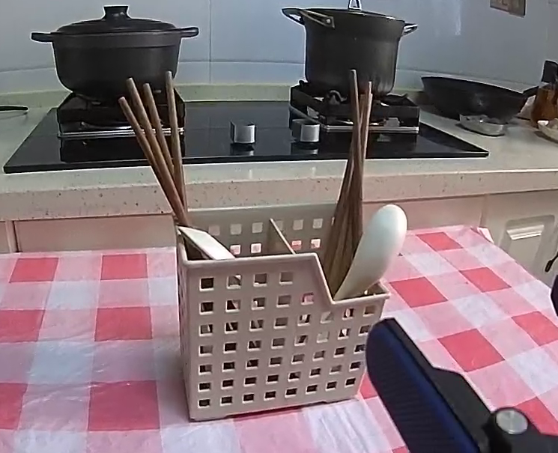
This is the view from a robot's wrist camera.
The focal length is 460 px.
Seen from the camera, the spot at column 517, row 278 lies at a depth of 57.7 cm.
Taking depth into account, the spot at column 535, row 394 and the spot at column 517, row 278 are 23.2 cm apart.
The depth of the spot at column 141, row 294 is 49.0 cm.
